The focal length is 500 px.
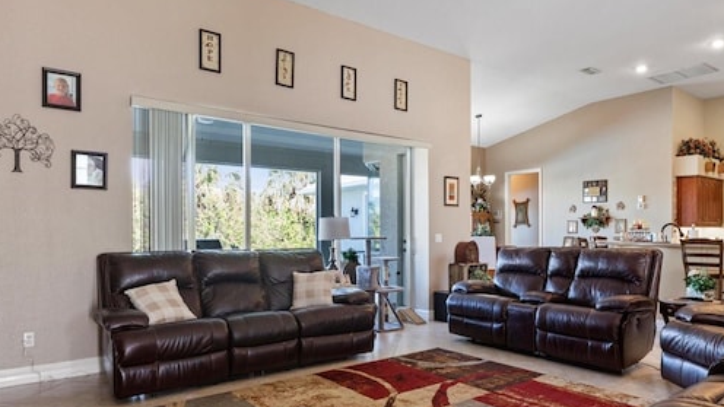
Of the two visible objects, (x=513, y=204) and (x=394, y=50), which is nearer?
(x=394, y=50)

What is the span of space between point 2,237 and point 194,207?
1551mm

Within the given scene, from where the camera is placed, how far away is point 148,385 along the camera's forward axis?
3.50m

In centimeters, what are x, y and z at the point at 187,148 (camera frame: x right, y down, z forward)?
(-169, -54, 504)

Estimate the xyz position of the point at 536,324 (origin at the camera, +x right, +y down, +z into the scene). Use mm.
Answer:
(1571, 1090, 4424)

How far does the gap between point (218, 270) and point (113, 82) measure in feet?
6.16

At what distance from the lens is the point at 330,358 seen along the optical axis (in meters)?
4.40

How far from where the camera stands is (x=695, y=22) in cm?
596

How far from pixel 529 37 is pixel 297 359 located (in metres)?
4.93

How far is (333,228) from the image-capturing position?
5439 mm

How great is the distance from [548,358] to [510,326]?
1.43ft

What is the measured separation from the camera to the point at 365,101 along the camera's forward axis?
6.33 metres

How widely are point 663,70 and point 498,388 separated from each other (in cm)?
645

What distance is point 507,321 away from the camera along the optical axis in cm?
468

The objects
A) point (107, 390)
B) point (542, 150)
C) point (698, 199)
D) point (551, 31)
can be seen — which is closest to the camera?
point (107, 390)

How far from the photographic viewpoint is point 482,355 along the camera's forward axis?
4652 millimetres

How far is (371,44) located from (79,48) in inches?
127

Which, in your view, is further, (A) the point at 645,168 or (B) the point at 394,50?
(A) the point at 645,168

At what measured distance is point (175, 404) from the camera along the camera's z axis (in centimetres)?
343

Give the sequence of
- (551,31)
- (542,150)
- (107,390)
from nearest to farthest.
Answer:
(107,390)
(551,31)
(542,150)

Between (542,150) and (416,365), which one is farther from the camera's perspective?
(542,150)

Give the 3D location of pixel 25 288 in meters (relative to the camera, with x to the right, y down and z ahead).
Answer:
(-2.67, 0.68, 4.14)

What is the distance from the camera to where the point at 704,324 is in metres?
3.41
